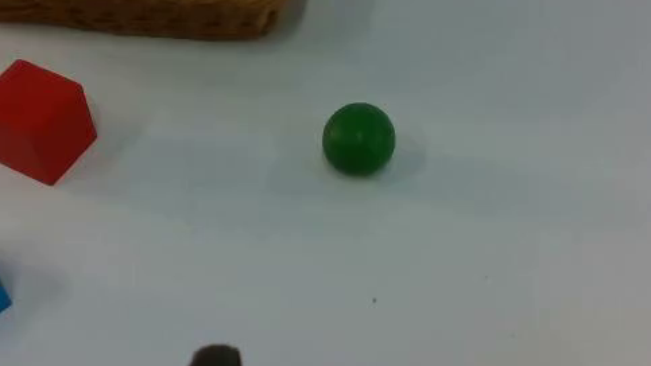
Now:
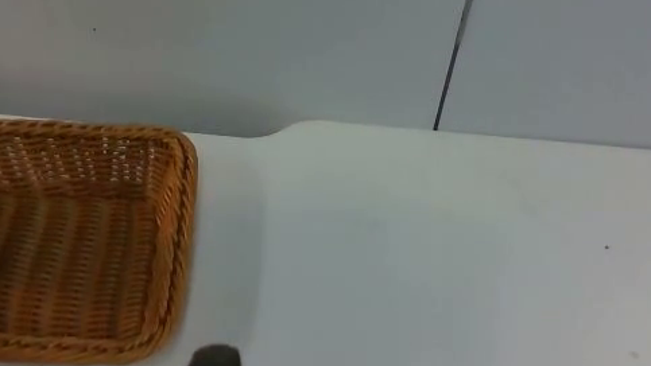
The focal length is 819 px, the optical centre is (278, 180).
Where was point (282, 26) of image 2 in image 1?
out of view
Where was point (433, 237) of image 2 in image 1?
out of view
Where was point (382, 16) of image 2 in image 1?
out of view
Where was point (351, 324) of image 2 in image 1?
[466, 21]
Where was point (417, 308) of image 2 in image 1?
[533, 10]
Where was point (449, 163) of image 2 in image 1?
out of view
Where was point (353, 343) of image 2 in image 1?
[468, 34]
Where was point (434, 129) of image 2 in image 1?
out of view
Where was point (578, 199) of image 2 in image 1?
out of view
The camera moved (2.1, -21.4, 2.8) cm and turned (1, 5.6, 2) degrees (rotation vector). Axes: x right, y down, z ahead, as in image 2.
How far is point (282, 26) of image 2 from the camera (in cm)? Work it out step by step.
In image 1: out of view, so can't triangulate
Estimated depth ≈ 65.2 cm
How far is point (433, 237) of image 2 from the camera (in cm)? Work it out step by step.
In image 1: out of view, so can't triangulate
Estimated depth ≈ 64.2 cm
